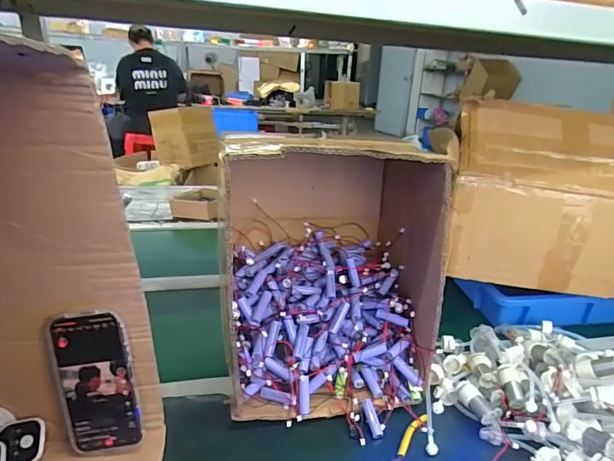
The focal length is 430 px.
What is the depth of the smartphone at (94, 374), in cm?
49.3
